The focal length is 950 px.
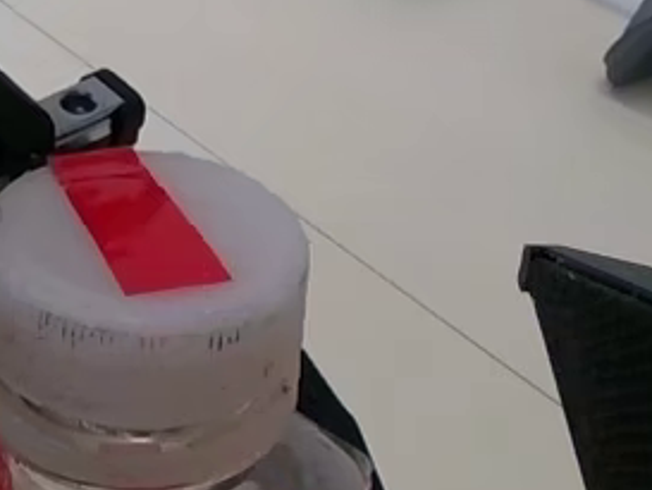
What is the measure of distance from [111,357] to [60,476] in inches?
0.72

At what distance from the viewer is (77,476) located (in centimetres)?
10.2

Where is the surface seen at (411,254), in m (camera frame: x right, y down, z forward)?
(0.034, 0.004, 0.397)

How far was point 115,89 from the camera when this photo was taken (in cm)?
15.7

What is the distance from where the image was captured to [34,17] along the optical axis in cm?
47.6

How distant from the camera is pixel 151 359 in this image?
3.73 inches

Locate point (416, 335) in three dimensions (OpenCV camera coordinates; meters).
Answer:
(0.032, 0.033, 0.358)

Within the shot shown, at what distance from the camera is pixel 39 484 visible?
106mm

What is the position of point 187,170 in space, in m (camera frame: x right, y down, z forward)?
(-0.018, -0.010, 0.120)

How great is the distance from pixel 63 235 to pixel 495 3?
1.849 feet

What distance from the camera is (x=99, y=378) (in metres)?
0.10

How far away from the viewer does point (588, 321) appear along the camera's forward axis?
9.7 centimetres

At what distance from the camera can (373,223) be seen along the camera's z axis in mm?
407

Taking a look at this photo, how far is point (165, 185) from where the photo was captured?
0.12 m
